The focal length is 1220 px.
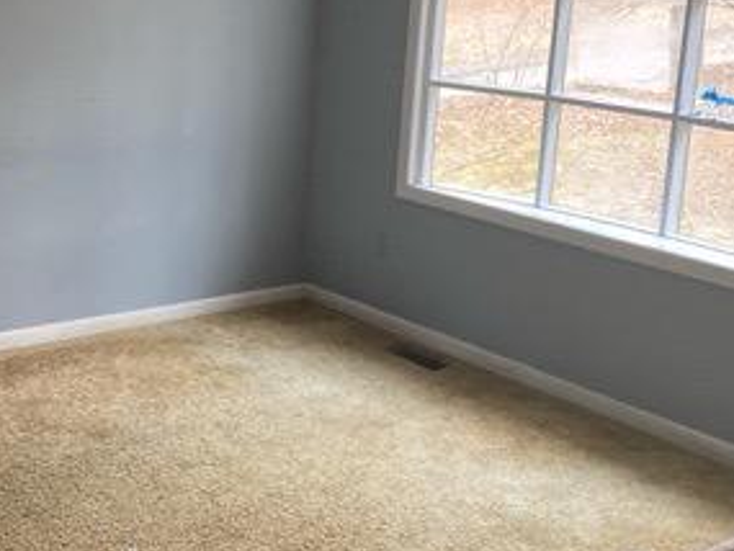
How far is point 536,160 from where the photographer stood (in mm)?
4723

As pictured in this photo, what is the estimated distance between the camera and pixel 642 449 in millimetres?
4219

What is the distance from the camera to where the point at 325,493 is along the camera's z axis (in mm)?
3687

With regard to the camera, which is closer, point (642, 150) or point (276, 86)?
point (642, 150)

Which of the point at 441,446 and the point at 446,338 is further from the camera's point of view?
the point at 446,338

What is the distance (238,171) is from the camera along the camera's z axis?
5.27 meters

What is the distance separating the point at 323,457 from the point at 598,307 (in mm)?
1207

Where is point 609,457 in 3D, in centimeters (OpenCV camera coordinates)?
(79, 60, 413)

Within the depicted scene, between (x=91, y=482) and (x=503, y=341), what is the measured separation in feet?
6.10

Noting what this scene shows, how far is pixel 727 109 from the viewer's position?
411cm

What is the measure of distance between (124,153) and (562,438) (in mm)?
2033

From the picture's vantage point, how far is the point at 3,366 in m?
4.46

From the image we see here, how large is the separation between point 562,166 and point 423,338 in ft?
3.16

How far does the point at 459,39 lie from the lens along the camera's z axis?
493 centimetres

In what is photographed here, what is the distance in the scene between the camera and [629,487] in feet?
12.8

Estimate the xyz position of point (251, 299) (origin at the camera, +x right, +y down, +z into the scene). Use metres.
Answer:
(-0.52, 0.11, 5.46)

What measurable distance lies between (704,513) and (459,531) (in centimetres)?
78

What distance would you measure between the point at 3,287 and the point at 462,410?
1797 mm

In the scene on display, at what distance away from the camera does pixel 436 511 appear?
3.65 m

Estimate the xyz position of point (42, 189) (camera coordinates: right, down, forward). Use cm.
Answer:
(-126, -33, 461)
